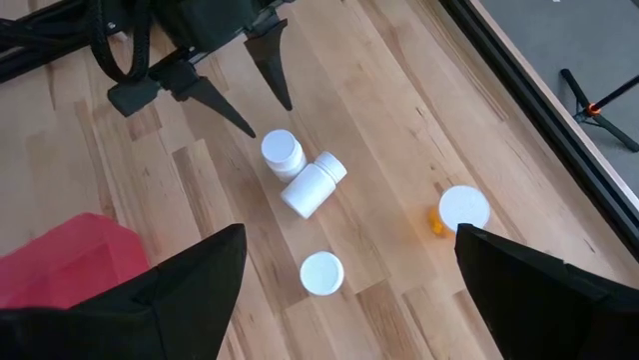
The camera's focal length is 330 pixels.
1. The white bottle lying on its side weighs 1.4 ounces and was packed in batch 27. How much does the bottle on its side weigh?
1.4 ounces
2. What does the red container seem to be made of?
It seems to be made of plastic.
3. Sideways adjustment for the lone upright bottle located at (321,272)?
Left: 0.014 m
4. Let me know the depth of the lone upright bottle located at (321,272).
0.285 m
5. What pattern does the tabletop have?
It has a pattern of joined strips with light and darker wood grain.
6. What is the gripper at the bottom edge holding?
It isn't holding anything.
